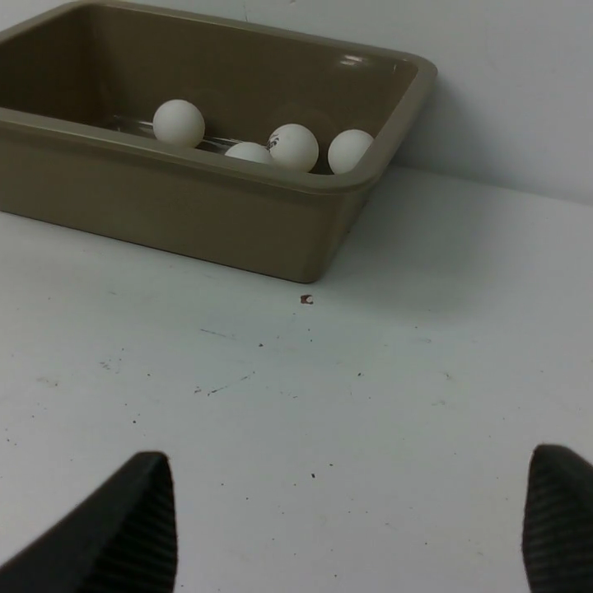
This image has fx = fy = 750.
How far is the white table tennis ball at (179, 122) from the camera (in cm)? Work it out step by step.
Physical size ≈ 3.9 cm
Edges: (154, 116), (204, 129)
Apparent size = √((204 − 154)² + (129 − 116)²) = 52 px
Depth = focal length × physical size / apparent size = 750 × 3.9 / 52 = 56.2 cm
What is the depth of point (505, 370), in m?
0.43
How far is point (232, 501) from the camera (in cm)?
34.4
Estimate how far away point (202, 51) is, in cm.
59.9
